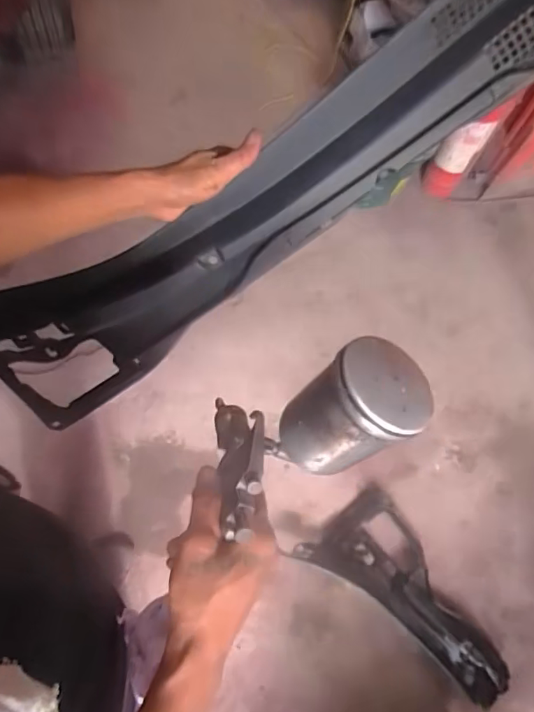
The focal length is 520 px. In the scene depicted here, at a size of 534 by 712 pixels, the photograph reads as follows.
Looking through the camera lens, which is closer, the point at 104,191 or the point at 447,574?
the point at 104,191

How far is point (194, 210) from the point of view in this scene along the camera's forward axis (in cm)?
60.7

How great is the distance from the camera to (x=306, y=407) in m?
0.400

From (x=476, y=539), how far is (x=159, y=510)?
87.5 centimetres

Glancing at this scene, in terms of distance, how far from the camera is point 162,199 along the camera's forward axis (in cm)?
54.5

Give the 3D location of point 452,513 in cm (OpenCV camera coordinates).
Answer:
(51.4, 44.4, 150.3)

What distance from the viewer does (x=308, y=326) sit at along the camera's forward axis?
1.737 m

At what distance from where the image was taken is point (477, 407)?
67.35 inches

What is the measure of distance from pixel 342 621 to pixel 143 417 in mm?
776

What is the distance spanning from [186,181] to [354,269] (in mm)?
1354

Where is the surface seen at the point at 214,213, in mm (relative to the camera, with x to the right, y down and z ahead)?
(-64, -165, 609)

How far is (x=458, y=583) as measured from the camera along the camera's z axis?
4.730 ft

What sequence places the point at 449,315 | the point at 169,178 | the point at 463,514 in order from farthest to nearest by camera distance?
the point at 449,315, the point at 463,514, the point at 169,178

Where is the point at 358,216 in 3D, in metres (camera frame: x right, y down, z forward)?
(0.311, -0.485, 1.869)

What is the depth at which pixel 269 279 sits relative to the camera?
5.892 ft

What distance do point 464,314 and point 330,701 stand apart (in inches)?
49.50

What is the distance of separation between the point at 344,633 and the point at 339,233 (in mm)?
1260

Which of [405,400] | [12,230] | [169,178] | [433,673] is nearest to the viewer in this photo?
[405,400]

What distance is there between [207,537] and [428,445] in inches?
53.42

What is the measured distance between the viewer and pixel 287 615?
1325 mm

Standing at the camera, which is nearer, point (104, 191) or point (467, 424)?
point (104, 191)

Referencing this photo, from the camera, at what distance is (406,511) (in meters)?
1.514

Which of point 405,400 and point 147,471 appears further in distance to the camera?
point 147,471
